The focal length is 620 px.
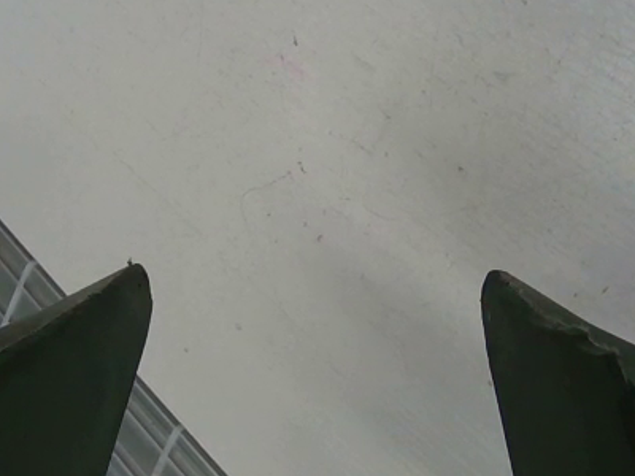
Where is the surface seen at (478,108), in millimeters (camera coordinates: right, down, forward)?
(64, -51, 241)

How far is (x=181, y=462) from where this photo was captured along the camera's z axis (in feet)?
1.119

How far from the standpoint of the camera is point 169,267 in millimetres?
333

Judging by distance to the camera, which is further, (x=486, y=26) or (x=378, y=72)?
(x=378, y=72)

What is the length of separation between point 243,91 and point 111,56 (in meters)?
0.093

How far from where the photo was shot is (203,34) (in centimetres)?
30.7

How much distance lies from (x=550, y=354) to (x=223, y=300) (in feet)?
0.755

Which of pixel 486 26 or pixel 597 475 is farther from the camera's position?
pixel 486 26

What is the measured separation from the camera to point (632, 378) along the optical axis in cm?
8.3

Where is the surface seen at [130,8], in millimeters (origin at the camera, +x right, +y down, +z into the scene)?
(-100, -123, 331)

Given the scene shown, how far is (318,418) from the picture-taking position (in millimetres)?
293

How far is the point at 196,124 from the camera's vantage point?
31.5cm

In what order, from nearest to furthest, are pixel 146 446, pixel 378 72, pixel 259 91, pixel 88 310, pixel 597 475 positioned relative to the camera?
1. pixel 597 475
2. pixel 88 310
3. pixel 378 72
4. pixel 259 91
5. pixel 146 446

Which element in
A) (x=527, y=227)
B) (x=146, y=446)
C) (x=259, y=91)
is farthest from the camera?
(x=146, y=446)

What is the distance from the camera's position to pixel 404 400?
26.9 centimetres

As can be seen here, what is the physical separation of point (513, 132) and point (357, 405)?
0.137 metres

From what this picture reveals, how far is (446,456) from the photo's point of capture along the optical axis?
0.261 m

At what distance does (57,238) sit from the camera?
14.74 inches

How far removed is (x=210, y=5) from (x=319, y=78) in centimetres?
7.4

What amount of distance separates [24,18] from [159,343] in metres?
0.215

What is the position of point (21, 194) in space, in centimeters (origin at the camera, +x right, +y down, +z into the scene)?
(-18.3, -2.7, 38.9)

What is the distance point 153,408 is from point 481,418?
0.610ft

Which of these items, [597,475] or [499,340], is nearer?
[597,475]
